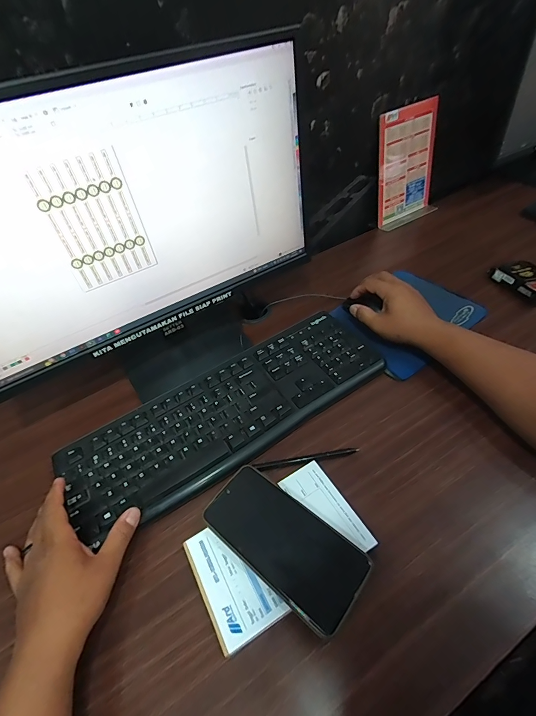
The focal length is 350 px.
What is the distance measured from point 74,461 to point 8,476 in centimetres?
10.1

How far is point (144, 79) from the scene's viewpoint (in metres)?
0.339

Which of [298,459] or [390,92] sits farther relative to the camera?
[390,92]

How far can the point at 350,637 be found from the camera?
11.66 inches

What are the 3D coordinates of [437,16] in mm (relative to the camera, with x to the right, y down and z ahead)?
(294, -589, 599)

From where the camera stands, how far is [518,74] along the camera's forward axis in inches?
25.18

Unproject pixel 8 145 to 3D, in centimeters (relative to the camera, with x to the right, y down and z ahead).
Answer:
(-23.6, -19.3, 31.5)

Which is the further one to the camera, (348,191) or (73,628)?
(348,191)

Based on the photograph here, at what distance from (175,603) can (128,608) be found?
1.92 inches

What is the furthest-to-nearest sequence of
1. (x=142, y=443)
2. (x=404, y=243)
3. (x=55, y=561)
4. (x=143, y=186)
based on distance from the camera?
(x=404, y=243) → (x=142, y=443) → (x=143, y=186) → (x=55, y=561)

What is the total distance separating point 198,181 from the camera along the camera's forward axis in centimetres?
42.1

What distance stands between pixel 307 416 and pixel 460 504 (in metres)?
0.188

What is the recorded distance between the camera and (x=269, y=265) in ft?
1.798

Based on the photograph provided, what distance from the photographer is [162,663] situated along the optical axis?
30.4 cm

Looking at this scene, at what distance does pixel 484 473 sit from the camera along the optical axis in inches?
14.97

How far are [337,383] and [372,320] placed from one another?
0.113 metres

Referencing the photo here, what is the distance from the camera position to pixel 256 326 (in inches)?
23.13

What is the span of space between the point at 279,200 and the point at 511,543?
1.588 feet

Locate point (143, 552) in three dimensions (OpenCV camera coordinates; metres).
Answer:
(-0.132, 0.205, 0.366)

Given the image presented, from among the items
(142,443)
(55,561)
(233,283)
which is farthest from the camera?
(233,283)

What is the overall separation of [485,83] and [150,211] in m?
0.750

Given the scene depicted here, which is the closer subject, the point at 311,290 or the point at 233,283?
the point at 233,283

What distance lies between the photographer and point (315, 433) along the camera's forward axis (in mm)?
433
